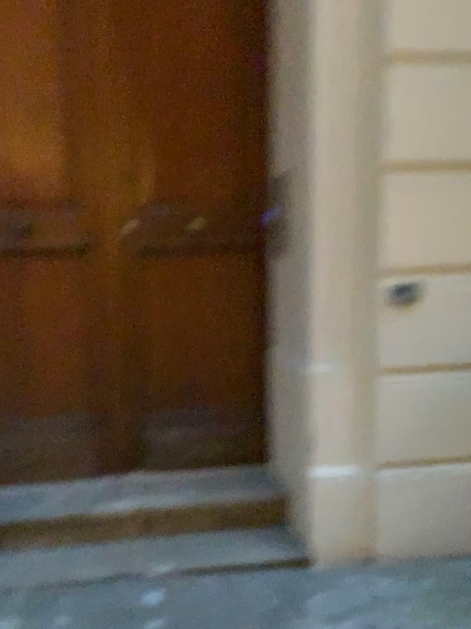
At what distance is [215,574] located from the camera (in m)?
2.90

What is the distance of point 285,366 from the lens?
3291mm

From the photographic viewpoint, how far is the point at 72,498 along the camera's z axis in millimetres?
3149

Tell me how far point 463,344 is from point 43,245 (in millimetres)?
1735

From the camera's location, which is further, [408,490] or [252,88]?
[252,88]

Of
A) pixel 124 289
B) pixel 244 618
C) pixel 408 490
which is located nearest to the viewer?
pixel 244 618

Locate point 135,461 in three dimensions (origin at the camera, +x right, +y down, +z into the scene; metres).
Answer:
(-0.44, 0.65, 3.43)

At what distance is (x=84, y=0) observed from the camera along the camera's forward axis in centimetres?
317

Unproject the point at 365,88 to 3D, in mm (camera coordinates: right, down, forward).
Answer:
(470, -820, 2919)

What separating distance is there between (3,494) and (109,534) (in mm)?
457

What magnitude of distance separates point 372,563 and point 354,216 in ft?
4.43

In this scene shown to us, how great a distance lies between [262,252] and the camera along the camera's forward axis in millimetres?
3470

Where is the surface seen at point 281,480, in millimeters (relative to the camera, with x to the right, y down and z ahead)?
(197, 710, 3353)

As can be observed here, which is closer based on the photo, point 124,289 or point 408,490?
point 408,490

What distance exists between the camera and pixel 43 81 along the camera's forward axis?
125 inches

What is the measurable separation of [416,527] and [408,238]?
44.9 inches

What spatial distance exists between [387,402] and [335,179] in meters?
0.87

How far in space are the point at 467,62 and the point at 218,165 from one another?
106 cm

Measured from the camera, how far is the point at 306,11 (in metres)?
2.90

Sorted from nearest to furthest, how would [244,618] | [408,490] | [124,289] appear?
[244,618]
[408,490]
[124,289]

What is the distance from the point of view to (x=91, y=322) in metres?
3.33

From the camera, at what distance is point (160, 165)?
10.9ft
